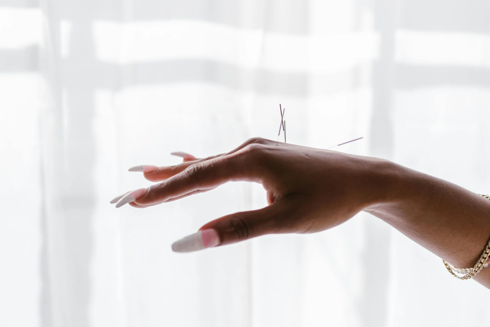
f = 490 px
1. what depth is the thin metal needle located at (344, 143) at
(A) 0.735 m (B) 0.337 m (C) 0.154 m
(B) 0.337 m
